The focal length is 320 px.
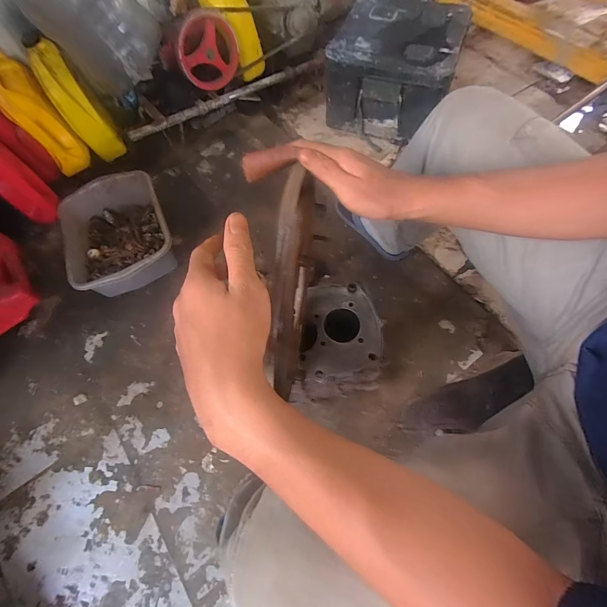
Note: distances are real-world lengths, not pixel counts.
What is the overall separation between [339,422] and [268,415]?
58.4 cm

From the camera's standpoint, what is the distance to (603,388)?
273 millimetres

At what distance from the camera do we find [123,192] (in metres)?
0.947

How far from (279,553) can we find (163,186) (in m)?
1.102

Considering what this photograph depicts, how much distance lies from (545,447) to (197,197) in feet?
3.470

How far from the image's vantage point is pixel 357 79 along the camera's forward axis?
3.239 feet

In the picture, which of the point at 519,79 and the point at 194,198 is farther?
the point at 519,79

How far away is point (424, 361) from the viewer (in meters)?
0.765

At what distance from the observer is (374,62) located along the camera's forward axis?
3.098 ft

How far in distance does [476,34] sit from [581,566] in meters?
1.768

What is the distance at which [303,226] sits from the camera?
32.4 centimetres

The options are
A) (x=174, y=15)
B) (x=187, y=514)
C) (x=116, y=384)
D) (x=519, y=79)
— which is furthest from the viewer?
(x=519, y=79)

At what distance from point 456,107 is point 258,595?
52.7 cm

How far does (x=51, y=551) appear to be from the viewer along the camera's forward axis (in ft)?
2.110

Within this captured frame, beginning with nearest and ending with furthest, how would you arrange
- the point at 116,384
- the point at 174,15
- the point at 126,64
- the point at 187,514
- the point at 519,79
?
the point at 187,514 → the point at 116,384 → the point at 126,64 → the point at 174,15 → the point at 519,79

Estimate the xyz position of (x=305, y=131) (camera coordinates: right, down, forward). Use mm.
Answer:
(8, -615, 1153)

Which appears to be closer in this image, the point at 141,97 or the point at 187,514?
the point at 187,514

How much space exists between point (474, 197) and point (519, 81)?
1305 mm

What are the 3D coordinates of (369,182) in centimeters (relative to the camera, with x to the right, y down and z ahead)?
(6.2, -11.3, 30.2)

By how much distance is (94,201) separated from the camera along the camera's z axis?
934mm

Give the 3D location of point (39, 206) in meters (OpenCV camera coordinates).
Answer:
(-0.777, -0.284, 0.951)

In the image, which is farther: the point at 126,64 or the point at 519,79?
the point at 519,79

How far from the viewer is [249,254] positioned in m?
0.230
